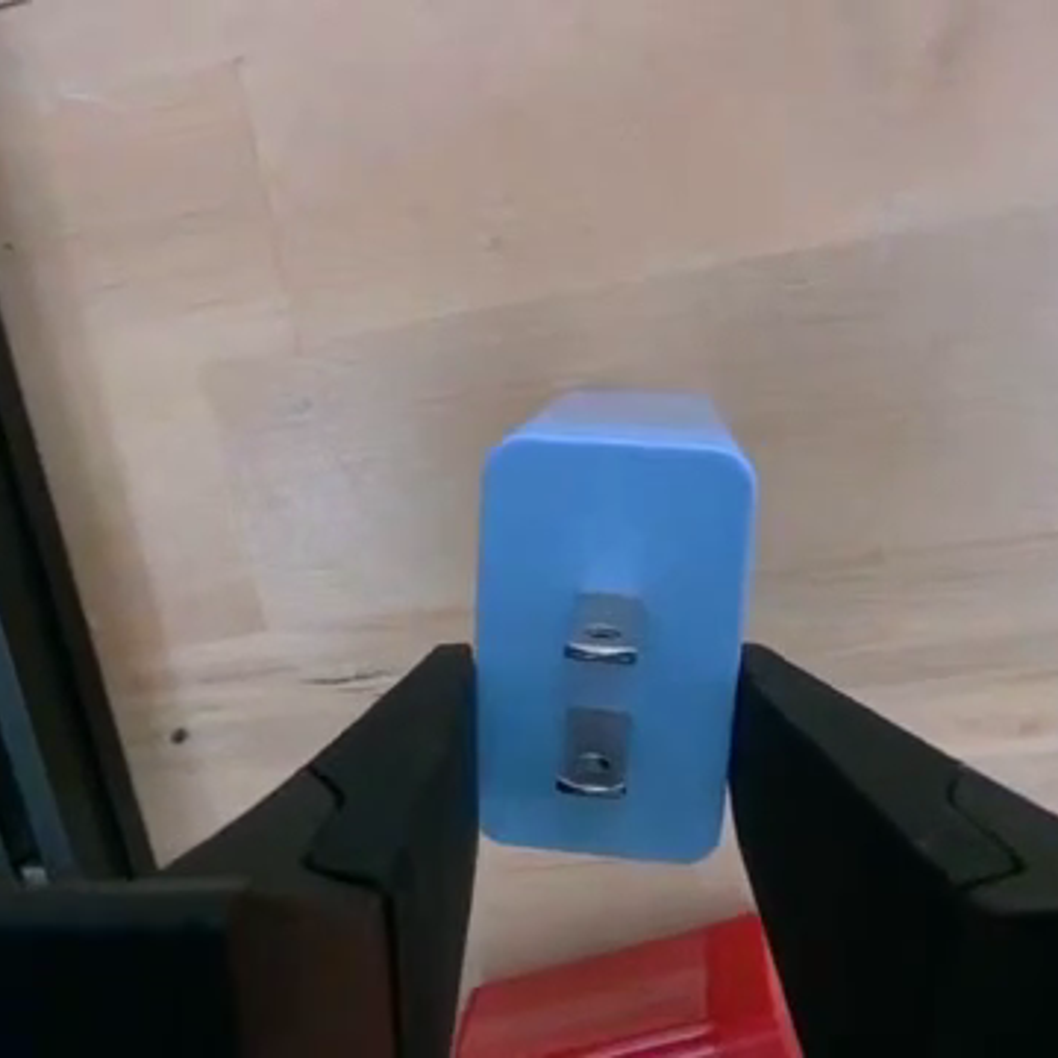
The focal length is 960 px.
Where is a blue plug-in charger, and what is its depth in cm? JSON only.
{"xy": [615, 480], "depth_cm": 10.2}
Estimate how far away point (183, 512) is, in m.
0.167
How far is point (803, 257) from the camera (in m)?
0.143
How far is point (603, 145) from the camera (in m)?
0.144
